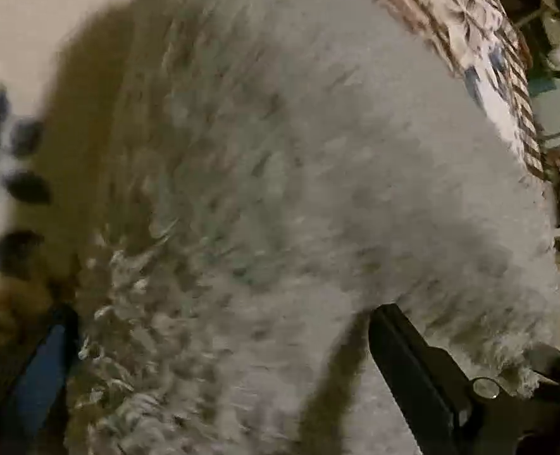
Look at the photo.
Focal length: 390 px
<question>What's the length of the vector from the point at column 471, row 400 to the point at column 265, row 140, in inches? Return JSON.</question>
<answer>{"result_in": 3.0}</answer>
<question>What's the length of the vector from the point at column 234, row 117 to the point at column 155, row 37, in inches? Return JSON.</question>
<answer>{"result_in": 1.3}</answer>
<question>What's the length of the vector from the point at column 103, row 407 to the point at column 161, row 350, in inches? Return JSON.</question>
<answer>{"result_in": 1.0}</answer>
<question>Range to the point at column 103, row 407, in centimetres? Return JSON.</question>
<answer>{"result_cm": 8.5}</answer>
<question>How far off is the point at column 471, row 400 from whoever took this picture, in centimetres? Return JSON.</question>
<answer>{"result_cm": 7.2}</answer>
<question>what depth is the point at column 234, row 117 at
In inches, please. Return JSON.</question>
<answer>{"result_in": 3.4}</answer>
